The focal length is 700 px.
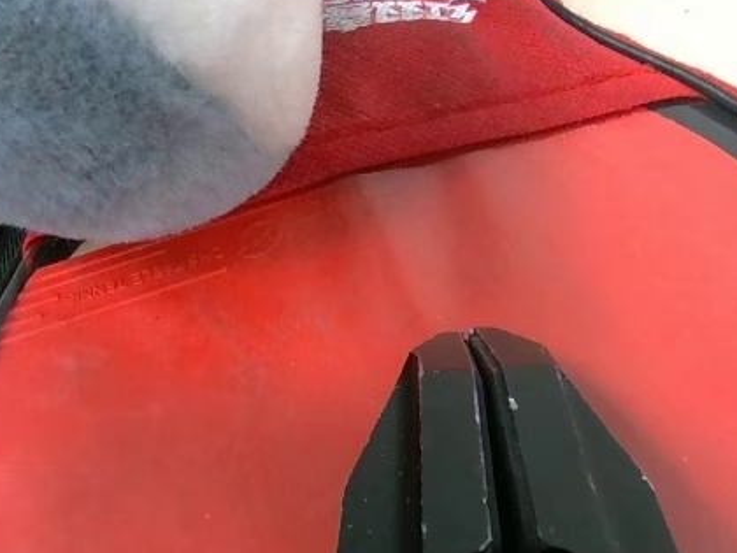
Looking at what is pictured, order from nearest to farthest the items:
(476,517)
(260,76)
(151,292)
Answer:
(476,517) < (260,76) < (151,292)

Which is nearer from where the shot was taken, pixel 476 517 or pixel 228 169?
pixel 476 517

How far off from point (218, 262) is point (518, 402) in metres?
0.06

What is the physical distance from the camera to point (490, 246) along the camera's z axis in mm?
112

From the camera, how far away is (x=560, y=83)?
118mm

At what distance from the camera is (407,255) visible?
0.372ft

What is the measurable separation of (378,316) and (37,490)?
0.06 m

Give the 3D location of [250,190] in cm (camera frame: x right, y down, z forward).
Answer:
(-1.6, -1.1, 9.4)

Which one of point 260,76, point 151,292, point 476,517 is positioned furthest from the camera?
point 151,292

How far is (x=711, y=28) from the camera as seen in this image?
0.14 m

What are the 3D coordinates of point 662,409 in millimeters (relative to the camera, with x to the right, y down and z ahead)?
(40, 18, 93)

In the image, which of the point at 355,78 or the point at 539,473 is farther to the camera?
the point at 355,78

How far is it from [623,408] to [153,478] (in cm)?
6.6

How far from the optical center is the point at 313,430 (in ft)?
0.33

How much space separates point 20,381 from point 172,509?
3.3 cm

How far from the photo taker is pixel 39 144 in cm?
7.7

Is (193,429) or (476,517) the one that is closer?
(476,517)

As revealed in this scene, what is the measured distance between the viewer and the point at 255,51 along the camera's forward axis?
8.2 centimetres

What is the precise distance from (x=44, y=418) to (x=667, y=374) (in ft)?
0.30

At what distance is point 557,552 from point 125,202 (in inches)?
2.45

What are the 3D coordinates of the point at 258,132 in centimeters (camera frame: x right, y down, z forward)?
(-1.4, -1.8, 8.8)

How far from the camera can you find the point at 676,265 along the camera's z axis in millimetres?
107

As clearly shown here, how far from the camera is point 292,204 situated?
0.12 meters
